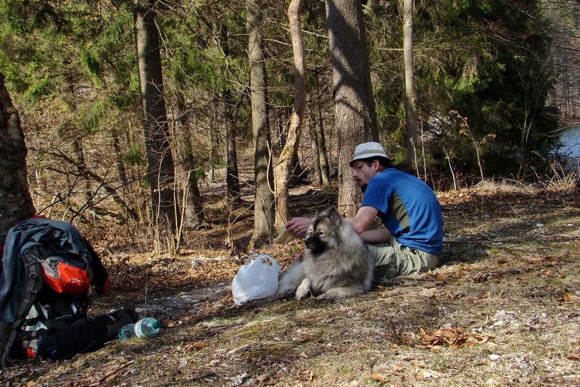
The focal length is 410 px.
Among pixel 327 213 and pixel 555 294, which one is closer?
pixel 555 294

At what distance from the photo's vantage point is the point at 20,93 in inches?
471

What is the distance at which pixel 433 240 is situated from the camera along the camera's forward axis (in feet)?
15.8

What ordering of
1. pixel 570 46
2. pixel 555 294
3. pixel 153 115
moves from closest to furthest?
pixel 555 294 → pixel 153 115 → pixel 570 46

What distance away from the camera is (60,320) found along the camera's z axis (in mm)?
3848

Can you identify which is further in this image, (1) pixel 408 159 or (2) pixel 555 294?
(1) pixel 408 159

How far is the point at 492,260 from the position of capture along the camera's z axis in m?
5.21

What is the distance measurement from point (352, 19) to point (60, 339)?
644 centimetres

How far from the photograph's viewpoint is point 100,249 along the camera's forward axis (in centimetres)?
956

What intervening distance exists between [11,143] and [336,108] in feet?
16.2

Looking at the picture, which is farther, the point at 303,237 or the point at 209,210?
the point at 209,210

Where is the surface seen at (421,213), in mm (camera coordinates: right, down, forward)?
(1508, 232, 4734)

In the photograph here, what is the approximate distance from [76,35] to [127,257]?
24.0 feet

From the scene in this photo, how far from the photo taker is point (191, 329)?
13.7ft

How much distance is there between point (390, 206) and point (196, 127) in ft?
26.4

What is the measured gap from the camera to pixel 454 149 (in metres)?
14.9

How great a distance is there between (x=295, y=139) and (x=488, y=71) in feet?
33.5

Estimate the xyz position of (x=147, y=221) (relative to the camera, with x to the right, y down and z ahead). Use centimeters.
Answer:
(-351, 69, 1023)

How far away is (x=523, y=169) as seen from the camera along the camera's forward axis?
630 inches

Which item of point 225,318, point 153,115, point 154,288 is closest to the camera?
point 225,318

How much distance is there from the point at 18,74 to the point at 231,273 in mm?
9379

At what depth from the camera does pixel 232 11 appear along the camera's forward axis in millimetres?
11578

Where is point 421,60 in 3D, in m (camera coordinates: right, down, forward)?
(4.26, -4.30, 13.38)
